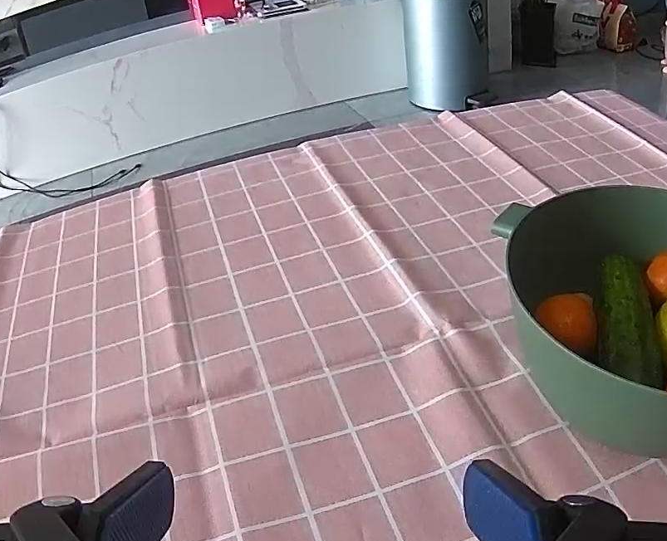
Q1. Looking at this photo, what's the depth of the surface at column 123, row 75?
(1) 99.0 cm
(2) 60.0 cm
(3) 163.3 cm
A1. 3

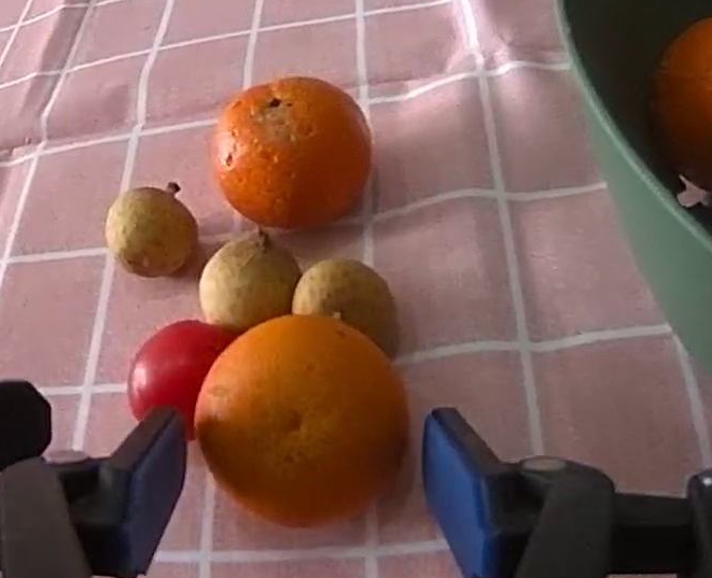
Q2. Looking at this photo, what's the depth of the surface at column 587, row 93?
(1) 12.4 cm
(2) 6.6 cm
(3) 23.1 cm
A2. 1

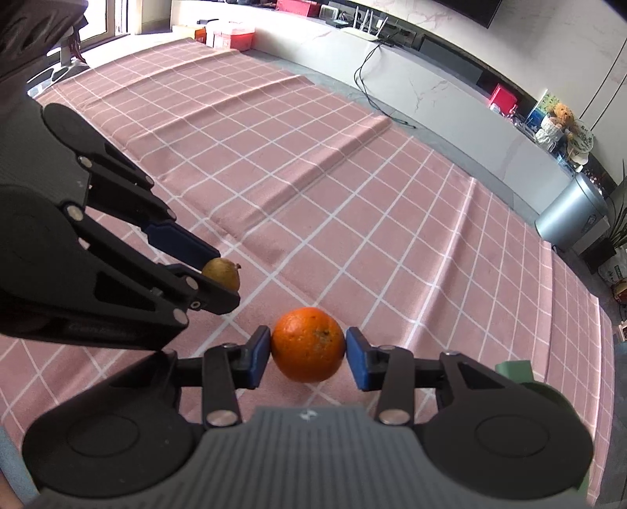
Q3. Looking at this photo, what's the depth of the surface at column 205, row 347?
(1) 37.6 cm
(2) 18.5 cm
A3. 2

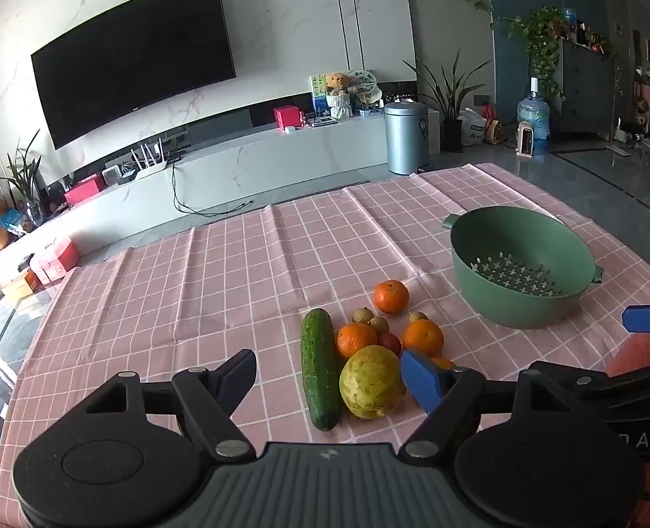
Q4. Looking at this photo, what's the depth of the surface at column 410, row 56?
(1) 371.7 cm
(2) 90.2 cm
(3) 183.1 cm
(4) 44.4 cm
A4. 3

